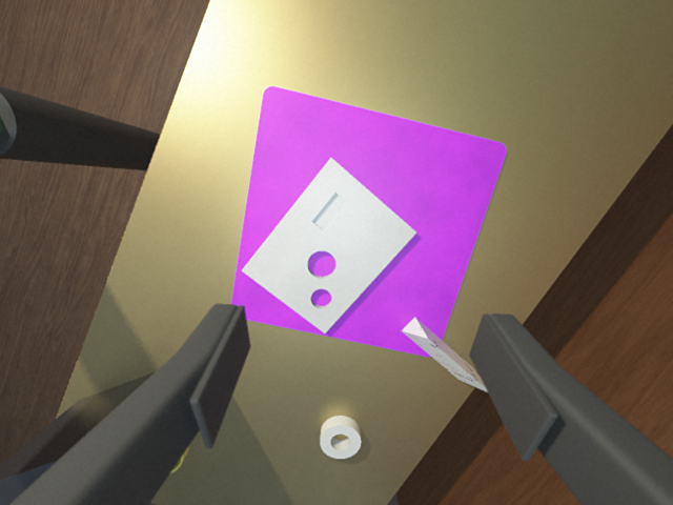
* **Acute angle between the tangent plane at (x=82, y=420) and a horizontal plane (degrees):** 90°
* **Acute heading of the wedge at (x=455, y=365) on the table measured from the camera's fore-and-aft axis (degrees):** 48°
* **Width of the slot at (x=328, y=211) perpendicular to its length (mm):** 19 millimeters
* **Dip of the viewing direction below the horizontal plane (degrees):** 77°
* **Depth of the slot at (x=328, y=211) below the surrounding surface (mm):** 4 millimeters
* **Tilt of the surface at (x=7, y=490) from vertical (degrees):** 90°
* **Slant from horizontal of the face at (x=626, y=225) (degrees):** 90°
